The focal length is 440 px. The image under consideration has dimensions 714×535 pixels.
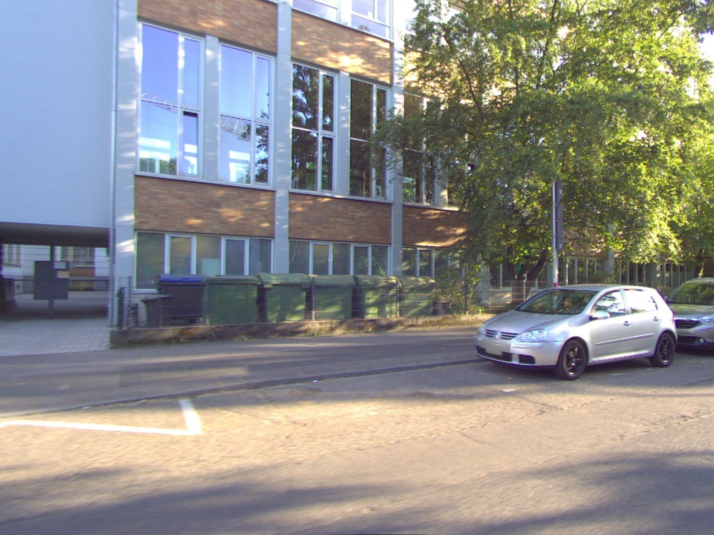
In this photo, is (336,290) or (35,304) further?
(35,304)

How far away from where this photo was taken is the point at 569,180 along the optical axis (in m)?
11.6

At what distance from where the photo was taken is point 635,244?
39.8 feet

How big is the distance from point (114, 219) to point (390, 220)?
915 centimetres

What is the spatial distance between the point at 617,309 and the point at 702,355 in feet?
10.3

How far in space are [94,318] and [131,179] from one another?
181 inches

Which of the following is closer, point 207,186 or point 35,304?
point 207,186

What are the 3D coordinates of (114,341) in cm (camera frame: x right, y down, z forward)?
(-493, 146, 930)

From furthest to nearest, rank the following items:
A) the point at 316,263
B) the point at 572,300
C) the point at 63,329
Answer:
the point at 316,263
the point at 63,329
the point at 572,300

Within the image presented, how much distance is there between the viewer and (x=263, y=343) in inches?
375

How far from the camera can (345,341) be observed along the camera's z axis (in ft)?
32.2

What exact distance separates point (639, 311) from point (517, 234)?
21.8ft

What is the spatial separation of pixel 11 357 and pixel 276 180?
8792 millimetres

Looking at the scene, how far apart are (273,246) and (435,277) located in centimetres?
553

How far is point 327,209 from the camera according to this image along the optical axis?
15.9m

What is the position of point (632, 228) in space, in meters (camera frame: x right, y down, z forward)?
(7.85, -1.08, 12.04)

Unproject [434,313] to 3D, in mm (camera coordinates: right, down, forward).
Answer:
(2328, 1323, 13049)

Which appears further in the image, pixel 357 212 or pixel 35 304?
pixel 35 304

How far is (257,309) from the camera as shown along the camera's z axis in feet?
35.9

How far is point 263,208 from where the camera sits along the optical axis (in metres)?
14.9

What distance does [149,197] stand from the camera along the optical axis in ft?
43.9

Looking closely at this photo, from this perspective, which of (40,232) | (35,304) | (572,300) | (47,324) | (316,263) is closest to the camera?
(572,300)

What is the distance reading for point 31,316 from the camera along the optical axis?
588 inches
